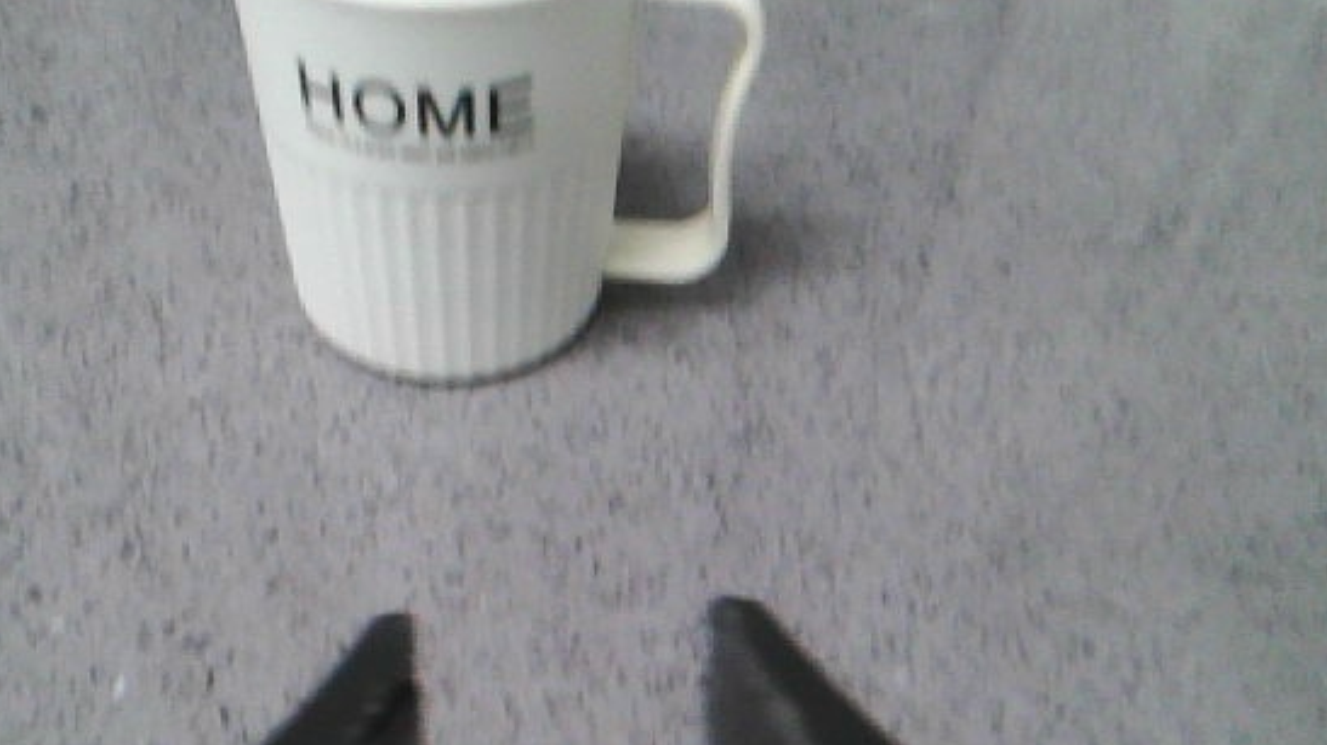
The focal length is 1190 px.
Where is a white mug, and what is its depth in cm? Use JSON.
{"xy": [459, 219], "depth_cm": 23.9}
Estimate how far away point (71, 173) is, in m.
0.32
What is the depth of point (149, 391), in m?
0.27
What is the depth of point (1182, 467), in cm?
26.8
